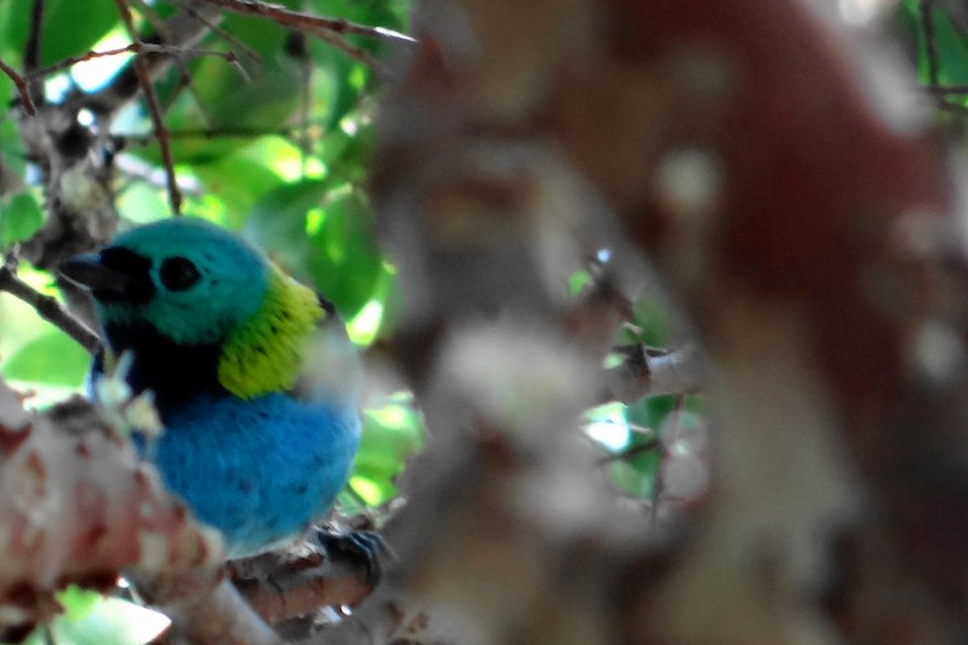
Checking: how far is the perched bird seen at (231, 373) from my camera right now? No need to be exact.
50 cm
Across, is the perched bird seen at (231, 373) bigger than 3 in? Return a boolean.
false
